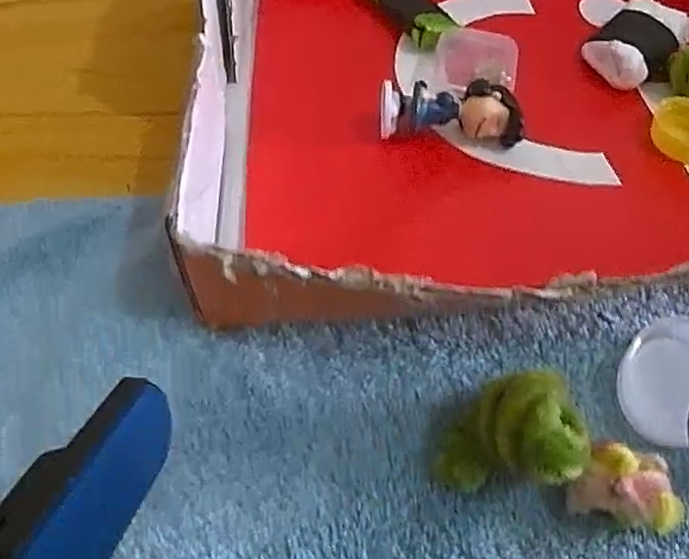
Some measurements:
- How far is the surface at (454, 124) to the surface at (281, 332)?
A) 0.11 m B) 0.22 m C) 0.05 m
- A
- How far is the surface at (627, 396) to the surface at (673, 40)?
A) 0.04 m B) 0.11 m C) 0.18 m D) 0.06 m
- C
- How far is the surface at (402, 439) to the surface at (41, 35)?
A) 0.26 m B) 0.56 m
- A
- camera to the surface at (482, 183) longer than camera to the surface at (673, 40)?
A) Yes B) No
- B
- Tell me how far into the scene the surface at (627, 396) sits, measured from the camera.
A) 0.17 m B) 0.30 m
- A
